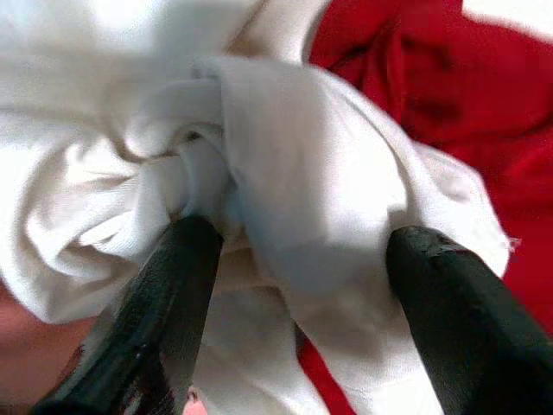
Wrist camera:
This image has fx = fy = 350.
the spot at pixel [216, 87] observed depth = 8.7cm
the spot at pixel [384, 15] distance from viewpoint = 10.8cm
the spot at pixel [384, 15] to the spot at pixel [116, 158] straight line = 8.9cm
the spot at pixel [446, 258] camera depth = 7.5cm
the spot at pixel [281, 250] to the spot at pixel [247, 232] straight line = 1.0cm
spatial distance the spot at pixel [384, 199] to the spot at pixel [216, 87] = 5.1cm
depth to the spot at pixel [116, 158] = 8.7cm
